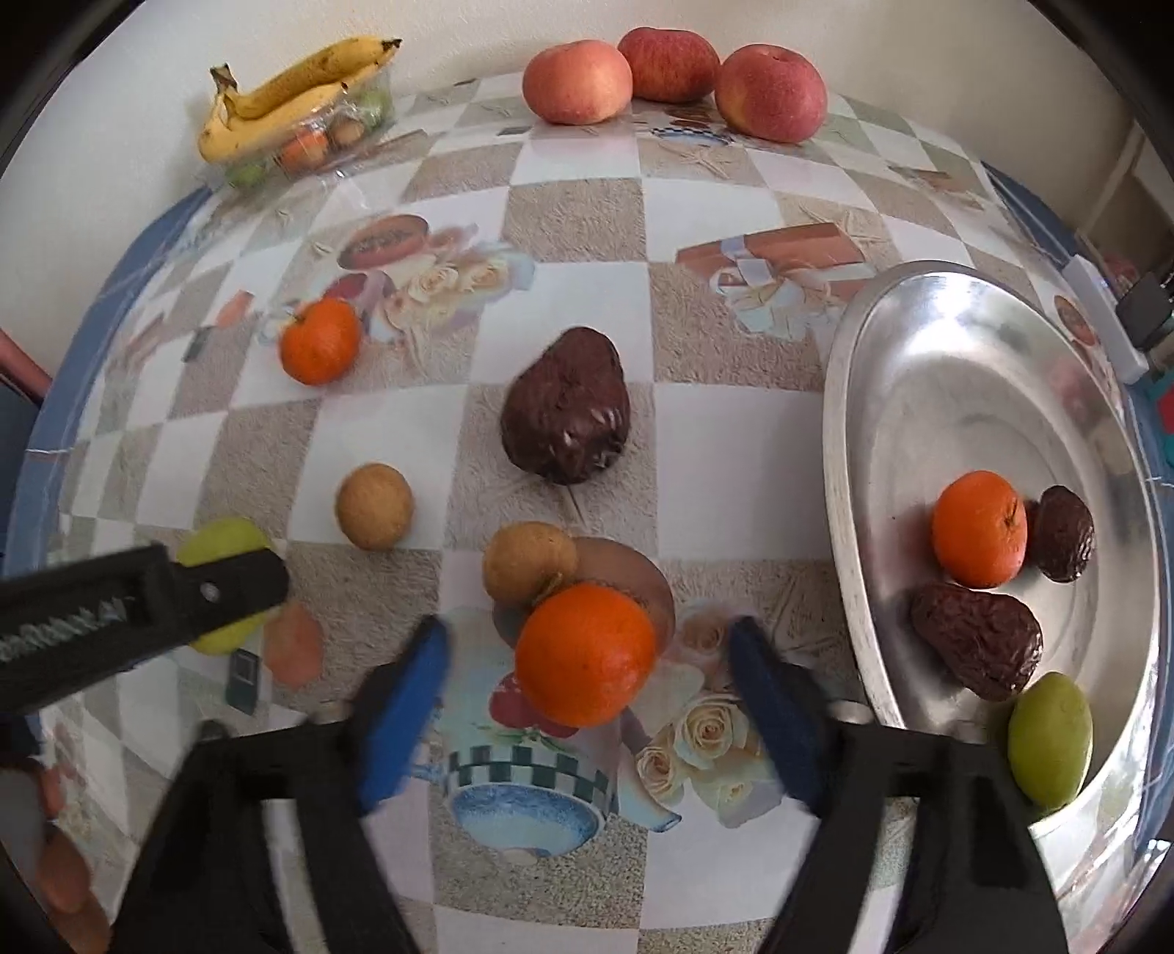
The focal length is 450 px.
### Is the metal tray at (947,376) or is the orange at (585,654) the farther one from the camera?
The metal tray

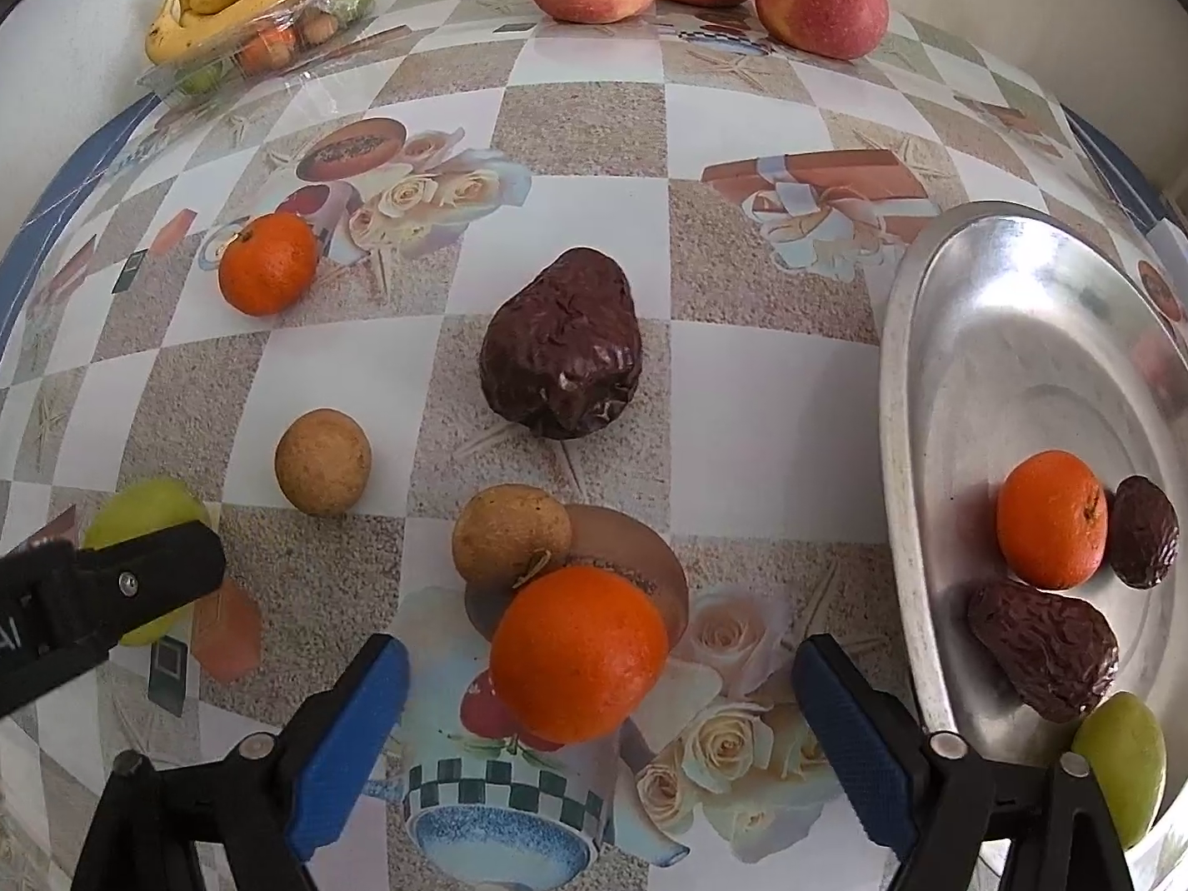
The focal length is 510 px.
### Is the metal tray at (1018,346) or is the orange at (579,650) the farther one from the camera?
The metal tray

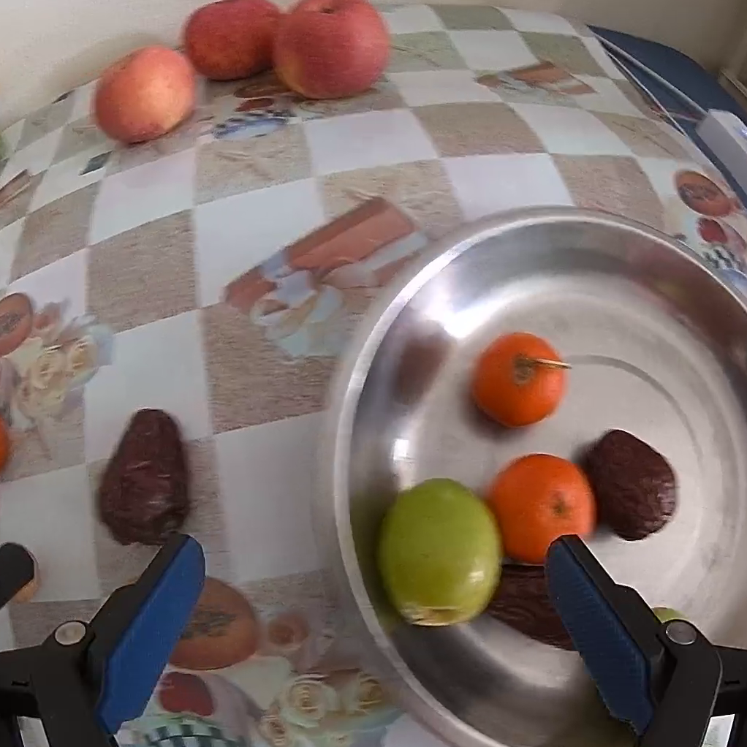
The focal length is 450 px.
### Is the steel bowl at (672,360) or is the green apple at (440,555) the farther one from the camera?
The steel bowl

